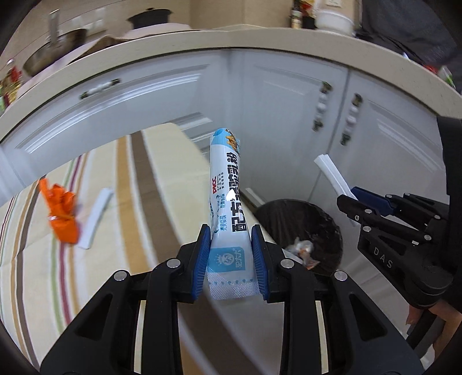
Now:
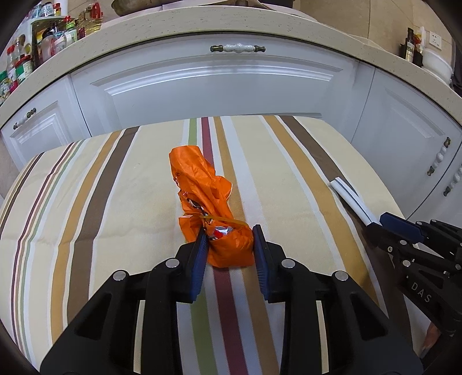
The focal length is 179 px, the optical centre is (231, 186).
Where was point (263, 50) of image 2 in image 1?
[118, 81]
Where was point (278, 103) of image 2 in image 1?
[152, 119]
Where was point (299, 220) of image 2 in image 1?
[102, 214]
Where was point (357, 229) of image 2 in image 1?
[145, 211]
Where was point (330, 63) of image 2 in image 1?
[193, 64]
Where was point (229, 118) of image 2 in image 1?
[94, 151]
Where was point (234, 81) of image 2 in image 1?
[107, 114]
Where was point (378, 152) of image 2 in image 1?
[265, 128]
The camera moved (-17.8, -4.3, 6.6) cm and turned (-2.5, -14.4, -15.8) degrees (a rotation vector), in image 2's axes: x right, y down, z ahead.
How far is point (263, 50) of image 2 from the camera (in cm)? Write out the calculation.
Same point in image 1: (118, 81)
Lens distortion: too large to triangulate
Depth ≈ 29.3 cm
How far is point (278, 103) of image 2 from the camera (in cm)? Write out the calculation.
Same point in image 1: (152, 119)
Lens distortion: too large to triangulate
Depth ≈ 43.0 cm
